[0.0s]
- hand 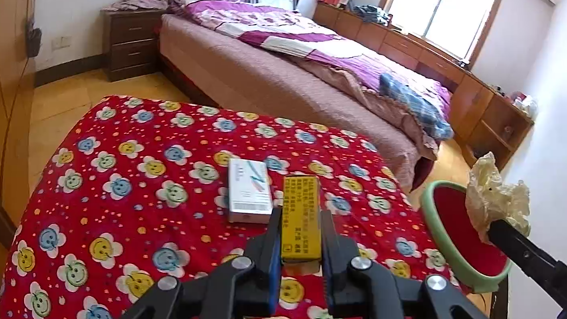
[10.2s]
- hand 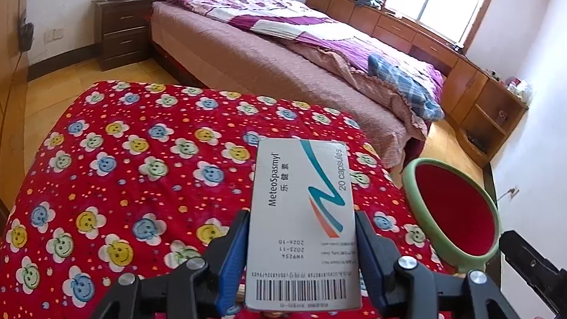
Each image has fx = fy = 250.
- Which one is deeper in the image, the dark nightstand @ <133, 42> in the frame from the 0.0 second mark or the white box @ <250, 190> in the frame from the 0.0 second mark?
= dark nightstand
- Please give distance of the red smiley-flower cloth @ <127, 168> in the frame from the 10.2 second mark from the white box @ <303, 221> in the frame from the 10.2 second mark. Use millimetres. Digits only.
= 261
